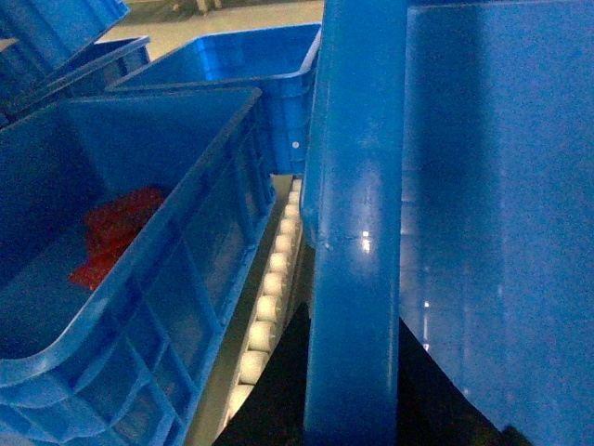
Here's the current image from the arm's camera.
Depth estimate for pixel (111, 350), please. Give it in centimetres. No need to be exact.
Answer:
21 cm
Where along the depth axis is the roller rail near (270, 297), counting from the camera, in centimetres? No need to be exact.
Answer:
42 cm
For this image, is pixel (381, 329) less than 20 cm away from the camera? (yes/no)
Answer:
yes
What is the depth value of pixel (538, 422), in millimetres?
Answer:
190 mm
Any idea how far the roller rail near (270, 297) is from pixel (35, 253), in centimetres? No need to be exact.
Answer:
34 cm
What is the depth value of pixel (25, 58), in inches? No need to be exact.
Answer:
24 in
